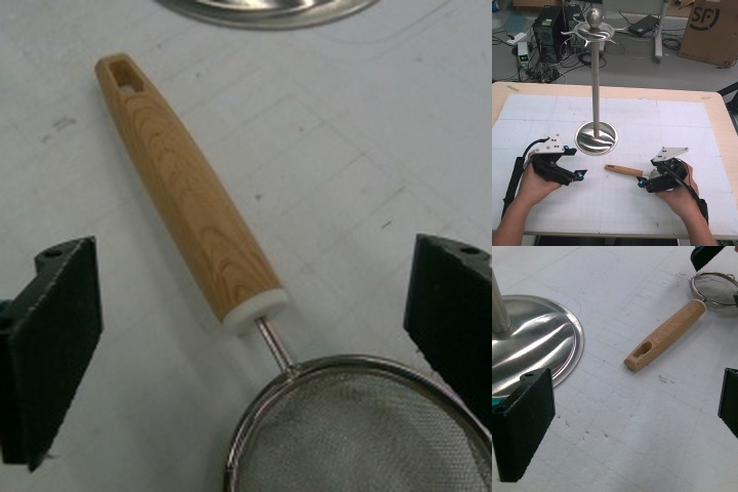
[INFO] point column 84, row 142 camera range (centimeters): 16.9
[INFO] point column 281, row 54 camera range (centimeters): 19.4
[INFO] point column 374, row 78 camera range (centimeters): 19.0
